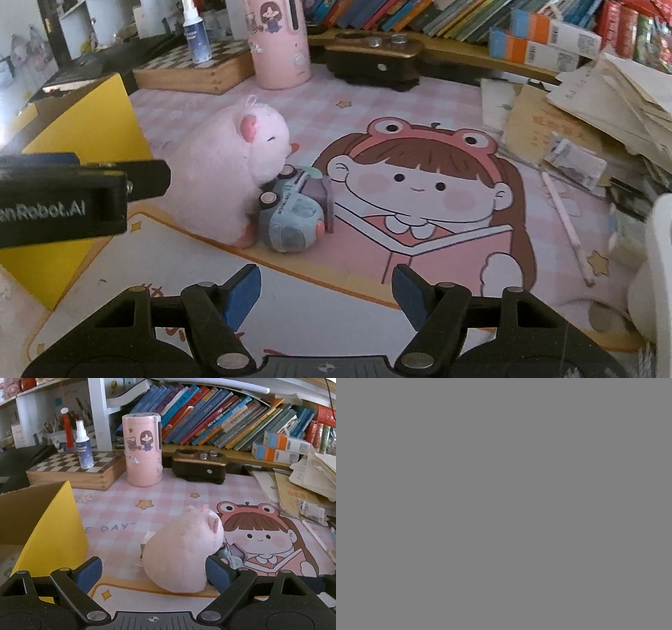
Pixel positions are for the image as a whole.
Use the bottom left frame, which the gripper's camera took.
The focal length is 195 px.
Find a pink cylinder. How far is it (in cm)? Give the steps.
Pixel: (142, 452)
Edge pixels: (123, 451), (161, 448)
Apparent span = sqrt((161 - 123)**2 + (451 - 448)**2) = 38 px
Actual span ~ 8.4 cm
Distance = focal length * actual span / apparent span = 195 * 8.4 / 38 = 43.1 cm
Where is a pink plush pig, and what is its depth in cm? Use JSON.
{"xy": [182, 551], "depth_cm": 19.2}
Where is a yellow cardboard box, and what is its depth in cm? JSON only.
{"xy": [49, 530], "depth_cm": 18.3}
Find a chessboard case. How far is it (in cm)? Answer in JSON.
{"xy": [75, 468], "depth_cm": 45.3}
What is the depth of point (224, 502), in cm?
38.8
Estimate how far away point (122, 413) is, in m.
0.57
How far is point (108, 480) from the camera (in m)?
0.45
